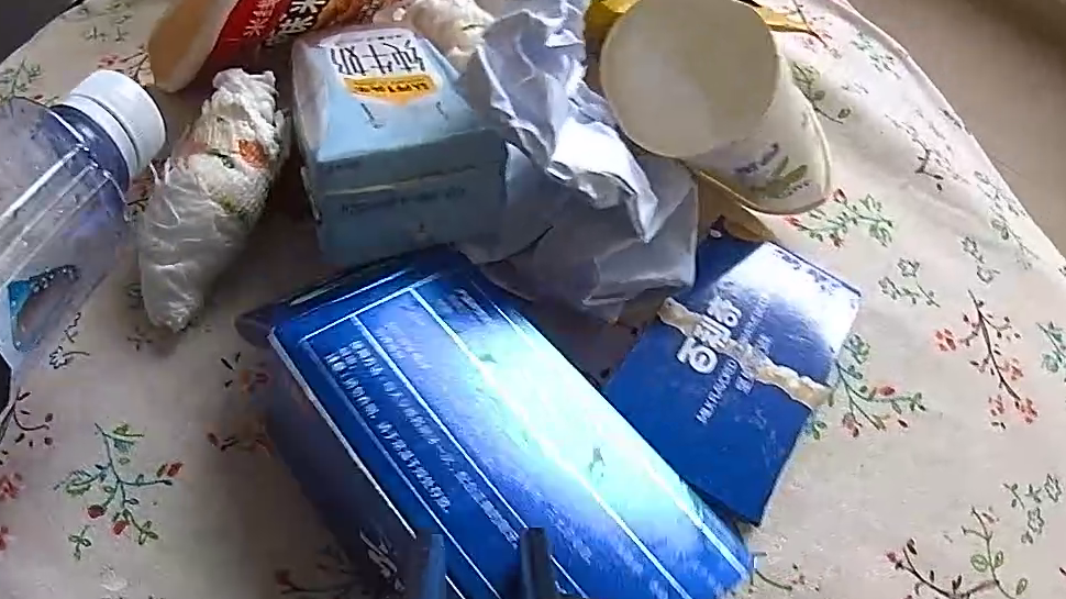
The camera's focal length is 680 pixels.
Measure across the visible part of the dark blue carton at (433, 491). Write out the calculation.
Physical span ≈ 7.1 cm
Endpoints: (348, 550), (592, 385)
Apparent span = sqrt((592 - 348)^2 + (550 - 385)^2) = 295 px
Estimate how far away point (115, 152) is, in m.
0.137
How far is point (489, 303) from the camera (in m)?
0.167
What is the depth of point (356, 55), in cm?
20.9
